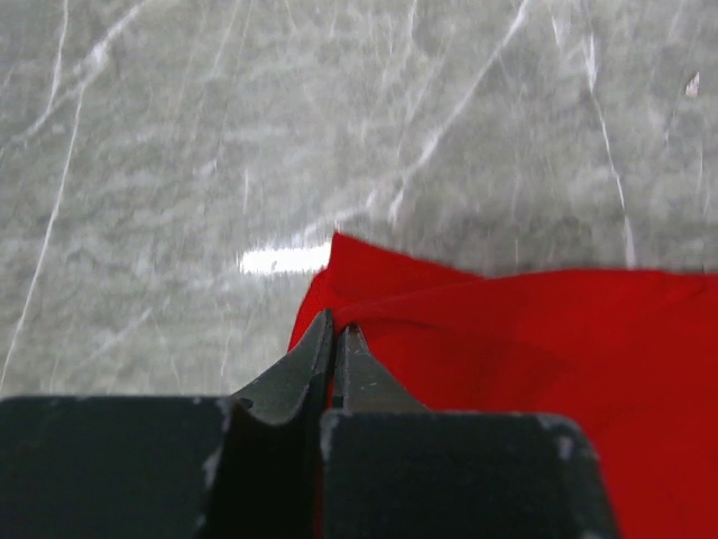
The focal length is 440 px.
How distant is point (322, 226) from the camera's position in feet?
0.91

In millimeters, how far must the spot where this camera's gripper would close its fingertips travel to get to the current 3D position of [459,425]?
118

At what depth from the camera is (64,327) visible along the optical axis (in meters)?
0.29

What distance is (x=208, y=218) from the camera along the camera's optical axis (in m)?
0.28

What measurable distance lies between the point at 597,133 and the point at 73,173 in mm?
335

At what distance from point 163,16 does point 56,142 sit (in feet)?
0.36

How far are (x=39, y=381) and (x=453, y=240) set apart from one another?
29.4 centimetres

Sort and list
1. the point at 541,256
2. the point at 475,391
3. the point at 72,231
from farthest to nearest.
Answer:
the point at 72,231
the point at 541,256
the point at 475,391

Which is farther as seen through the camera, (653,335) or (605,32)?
(605,32)

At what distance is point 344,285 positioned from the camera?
0.879 ft

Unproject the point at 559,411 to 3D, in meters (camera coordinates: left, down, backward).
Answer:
(-0.115, 0.079, -0.249)

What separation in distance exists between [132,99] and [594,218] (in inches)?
11.86

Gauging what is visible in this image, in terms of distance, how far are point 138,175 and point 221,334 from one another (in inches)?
4.61

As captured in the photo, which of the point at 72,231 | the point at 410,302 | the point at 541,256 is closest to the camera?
the point at 410,302

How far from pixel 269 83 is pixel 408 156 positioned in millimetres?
99

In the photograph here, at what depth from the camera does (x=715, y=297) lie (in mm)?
241

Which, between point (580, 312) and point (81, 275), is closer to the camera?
point (580, 312)

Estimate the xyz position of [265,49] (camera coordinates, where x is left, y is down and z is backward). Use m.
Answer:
(0.058, -0.140, -0.275)

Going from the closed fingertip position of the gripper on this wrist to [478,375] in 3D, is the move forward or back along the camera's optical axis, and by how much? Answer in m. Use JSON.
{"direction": "forward", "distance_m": 0.091}

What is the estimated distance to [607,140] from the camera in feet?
0.86

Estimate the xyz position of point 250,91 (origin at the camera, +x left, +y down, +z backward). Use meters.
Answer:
(0.068, -0.115, -0.277)

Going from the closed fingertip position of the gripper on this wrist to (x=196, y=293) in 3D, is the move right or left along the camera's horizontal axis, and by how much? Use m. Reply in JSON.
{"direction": "left", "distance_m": 0.099}

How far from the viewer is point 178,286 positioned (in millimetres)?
287

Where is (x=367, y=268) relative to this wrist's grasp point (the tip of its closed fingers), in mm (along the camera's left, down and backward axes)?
(-12, -20, -121)

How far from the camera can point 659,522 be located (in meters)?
0.24

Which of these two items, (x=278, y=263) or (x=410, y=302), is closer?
(x=410, y=302)

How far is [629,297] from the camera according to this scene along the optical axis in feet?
0.78
